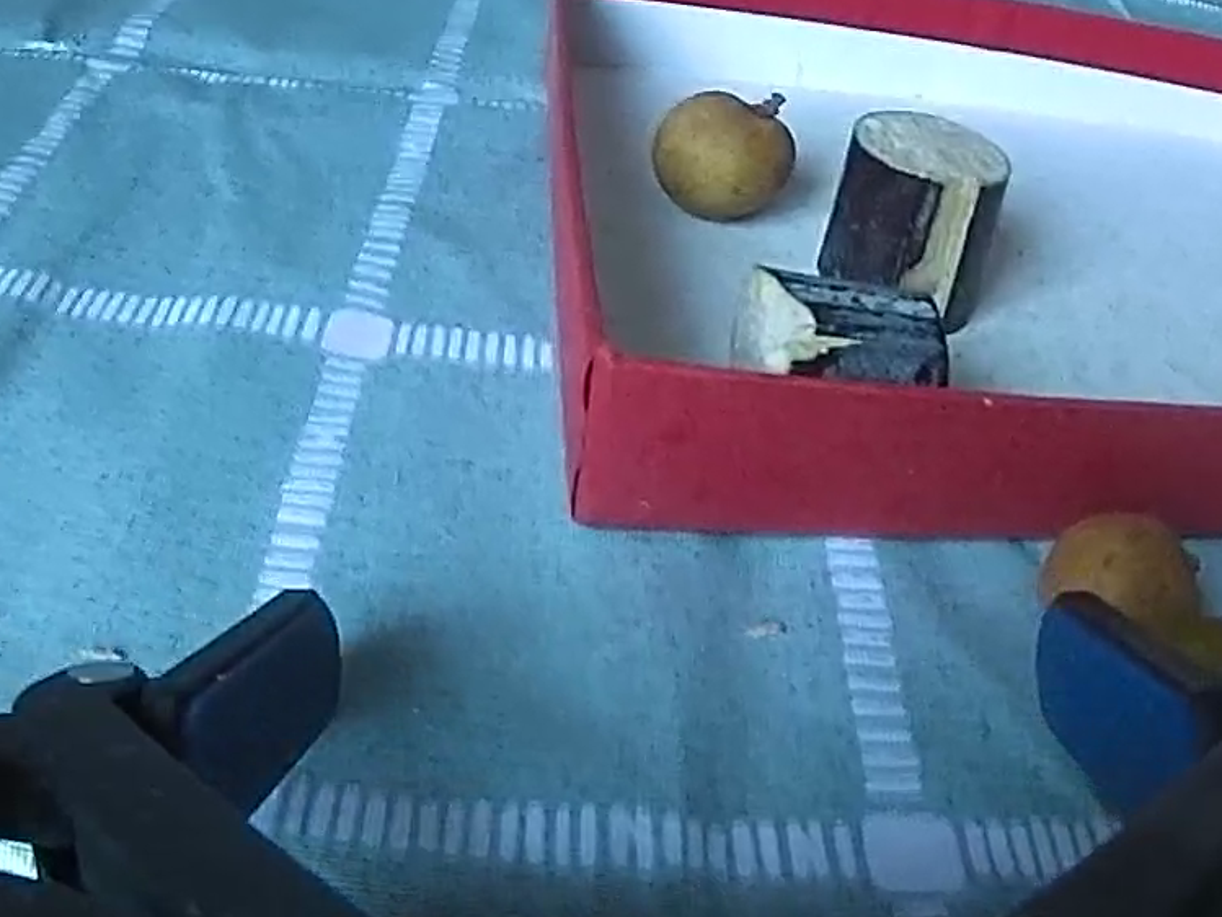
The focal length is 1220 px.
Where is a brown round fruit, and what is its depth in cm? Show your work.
Pixel: (721, 149)
Edge pixels: (651, 155), (795, 155)
Size in the image = 795 - 651 = 144 px
Actual size ≈ 3.2 cm
Distance = focal length * actual size / size in the image = 1220 * 3.2 / 144 = 27.1 cm
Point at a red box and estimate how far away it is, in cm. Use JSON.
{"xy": [1211, 289], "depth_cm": 29.4}
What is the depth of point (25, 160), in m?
0.256
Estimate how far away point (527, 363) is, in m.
0.228
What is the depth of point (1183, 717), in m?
0.105
